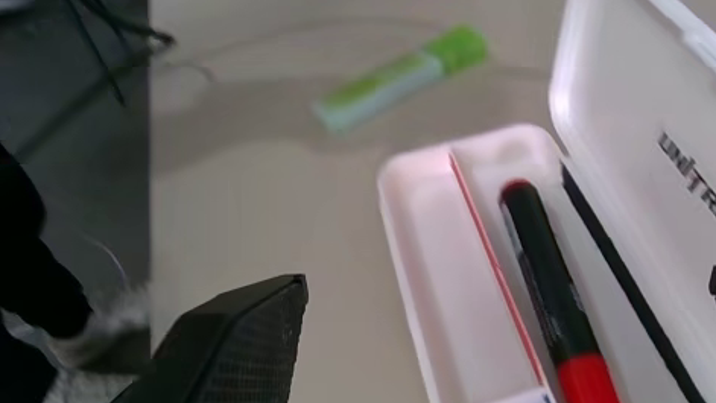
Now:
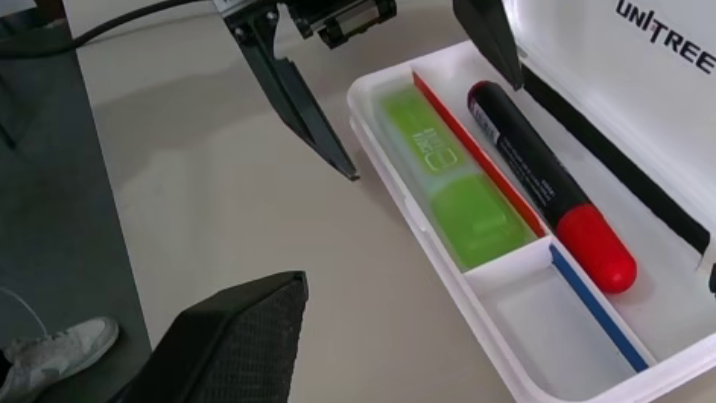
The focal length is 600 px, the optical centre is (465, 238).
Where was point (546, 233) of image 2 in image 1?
[543, 383]
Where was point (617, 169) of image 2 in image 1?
[639, 310]
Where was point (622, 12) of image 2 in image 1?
[664, 148]
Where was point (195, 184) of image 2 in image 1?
[222, 249]
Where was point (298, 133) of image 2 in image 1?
moved
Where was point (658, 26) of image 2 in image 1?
[697, 178]
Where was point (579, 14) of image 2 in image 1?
[624, 132]
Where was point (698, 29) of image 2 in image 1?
out of view
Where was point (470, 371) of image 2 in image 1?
out of view
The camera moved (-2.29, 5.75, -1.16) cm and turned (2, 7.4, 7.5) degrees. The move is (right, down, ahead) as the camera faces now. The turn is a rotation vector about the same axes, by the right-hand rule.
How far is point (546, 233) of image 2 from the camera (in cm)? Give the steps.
In image 1: (543, 383)
Lens distortion: small
Without the rotation = (543, 383) rotated by (-2, -7.4, -7.5) degrees = (485, 397)
Parallax in y = 397 - 233 = 164 px
Pixels from centre = 397 - 238 = 159 px
Depth = (focal length * move down - pixels from centre * move ahead) / parallax = (600 * 5.75 - 159 * (-1.16)) / 164 = (3450 - (-184.44)) / 164 = 3634.44 / 164 = 22.2 cm
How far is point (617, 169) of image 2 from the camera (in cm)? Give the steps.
In image 1: (639, 310)
Lens distortion: small
Without the rotation = (639, 310) rotated by (-2, -7.4, -7.5) degrees = (567, 311)
Parallax in y = 311 - 169 = 142 px
Pixels from centre = 311 - 238 = 73 px
Depth = (focal length * move down - pixels from centre * move ahead) / parallax = (600 * 5.75 - 73 * (-1.16)) / 142 = (3450 - (-84.68)) / 142 = 3534.68 / 142 = 24.9 cm
